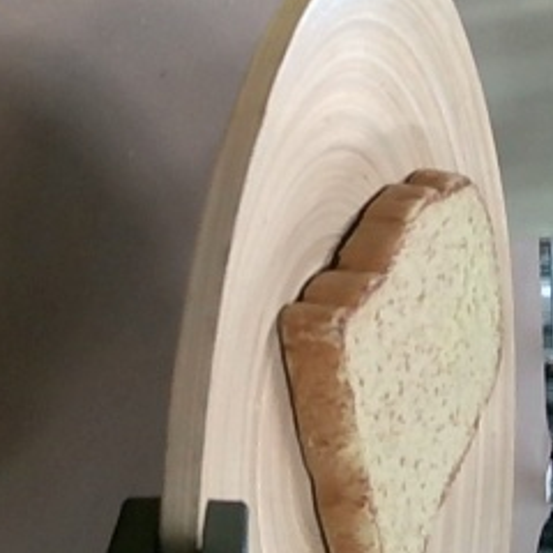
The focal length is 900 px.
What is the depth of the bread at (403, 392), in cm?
25.9
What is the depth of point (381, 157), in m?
0.260
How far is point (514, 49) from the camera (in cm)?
74.8
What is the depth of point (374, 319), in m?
0.224
